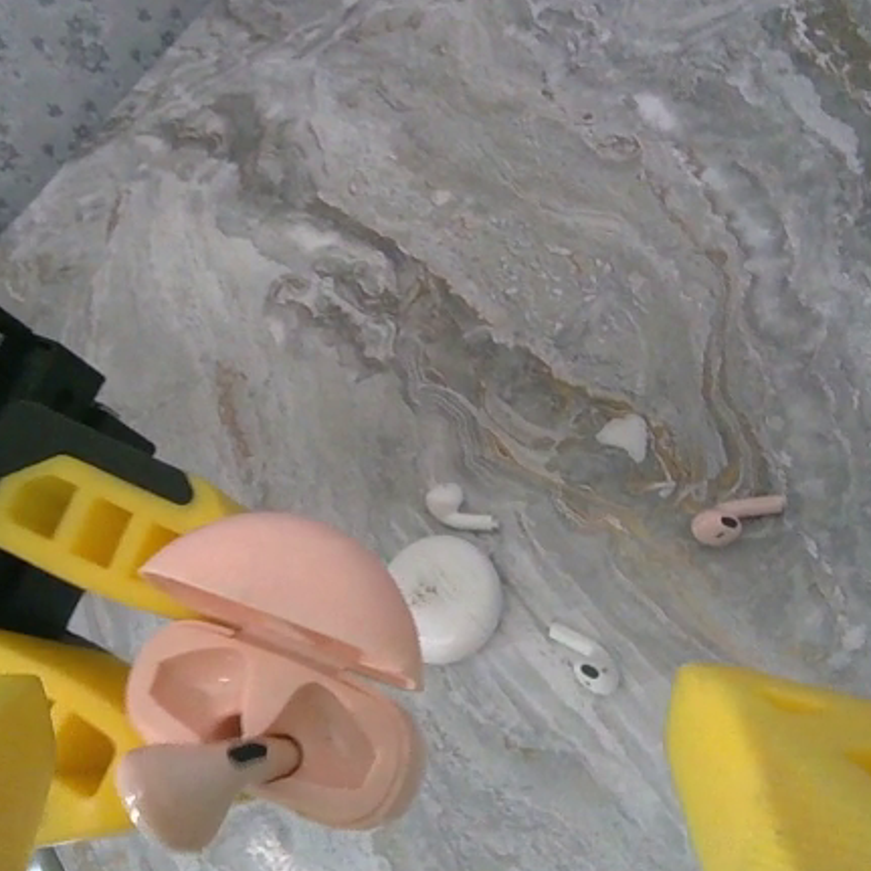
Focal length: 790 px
How far is it, along the gripper's heading, from the fingertips to the pale pink earbud at <714, 528>?
[1] 160 millimeters
[2] 86 millimeters
1
How far is it, along the gripper's heading, from the fingertips to the white earbud at <443, 500>?
[1] 132 millimeters
[2] 356 millimeters
[3] 217 millimeters
[4] 584 millimeters
3
How far is it, along the gripper's heading, from the fingertips to the round white disc at <449, 581>?
[1] 337 millimeters
[2] 175 millimeters
[3] 91 millimeters
[4] 649 millimeters
2
Please say if the round white disc at <449, 581> is on the left or right of the tool.
[1] left
[2] right
2
